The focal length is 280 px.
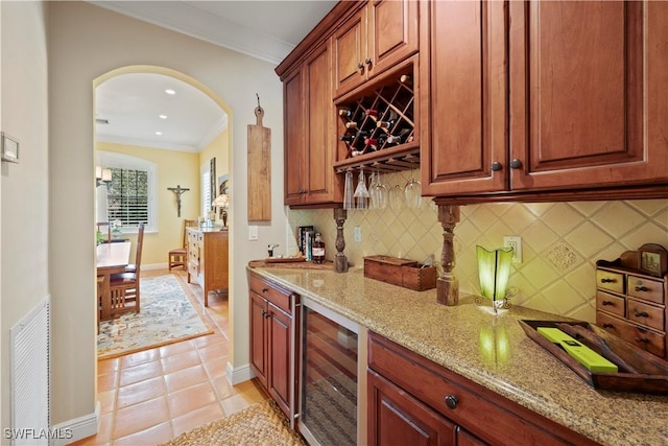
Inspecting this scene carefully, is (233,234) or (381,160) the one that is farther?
(233,234)

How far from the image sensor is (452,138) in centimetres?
113

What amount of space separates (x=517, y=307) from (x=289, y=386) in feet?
4.25

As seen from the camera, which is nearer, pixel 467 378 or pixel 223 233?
pixel 467 378

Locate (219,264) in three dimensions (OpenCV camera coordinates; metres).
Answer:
(-1.67, 0.61, 4.14)

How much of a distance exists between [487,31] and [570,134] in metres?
0.48

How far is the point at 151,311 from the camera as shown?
3781 mm

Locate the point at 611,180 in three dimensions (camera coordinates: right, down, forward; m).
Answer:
(0.75, -0.12, 0.77)

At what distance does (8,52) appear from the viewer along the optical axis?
1087 mm

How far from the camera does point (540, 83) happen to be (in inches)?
35.0

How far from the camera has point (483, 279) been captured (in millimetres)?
1242

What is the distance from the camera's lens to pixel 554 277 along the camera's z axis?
1.16 m

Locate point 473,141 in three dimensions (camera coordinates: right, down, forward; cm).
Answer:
(53, -31, 107)

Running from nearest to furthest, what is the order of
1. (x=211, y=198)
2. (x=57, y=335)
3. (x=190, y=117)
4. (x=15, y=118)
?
(x=15, y=118) → (x=57, y=335) → (x=190, y=117) → (x=211, y=198)

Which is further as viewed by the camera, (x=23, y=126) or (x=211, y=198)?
(x=211, y=198)

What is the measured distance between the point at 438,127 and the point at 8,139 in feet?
5.46

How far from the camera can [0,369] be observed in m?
0.99

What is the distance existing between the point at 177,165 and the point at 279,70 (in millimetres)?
5482

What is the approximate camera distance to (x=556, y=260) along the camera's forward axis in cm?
115

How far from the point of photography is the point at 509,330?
101 centimetres

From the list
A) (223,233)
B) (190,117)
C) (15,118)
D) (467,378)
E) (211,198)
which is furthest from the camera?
(211,198)

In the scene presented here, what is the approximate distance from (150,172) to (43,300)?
236 inches

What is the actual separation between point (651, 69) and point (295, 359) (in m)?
1.78
